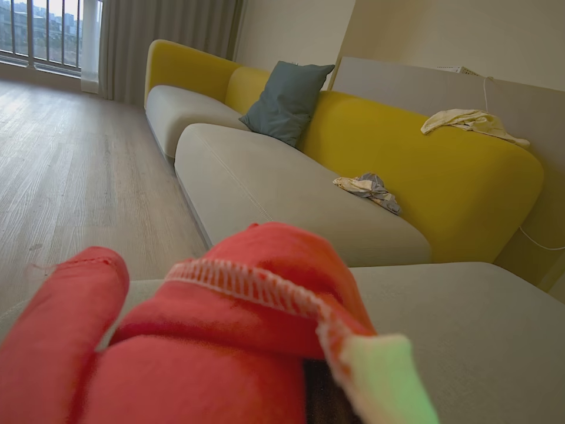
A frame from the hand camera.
**Give the depth of point column 124, row 126 relative to the camera.**
Approx. 2.16 m

**How much more distant than the seat near column 499, row 318 is point column 138, row 36?**
Approx. 2.35 m

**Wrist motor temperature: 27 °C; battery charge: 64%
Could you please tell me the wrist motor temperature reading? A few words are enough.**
27 °C

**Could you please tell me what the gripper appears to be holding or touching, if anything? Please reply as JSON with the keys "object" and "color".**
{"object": "fabric", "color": "red"}

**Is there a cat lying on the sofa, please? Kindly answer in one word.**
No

**Quick one: point column 405, row 268 or point column 39, row 169, which is farther out from the camera?**
Point column 39, row 169

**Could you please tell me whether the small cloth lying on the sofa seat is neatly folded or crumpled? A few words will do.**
It is crumpled.

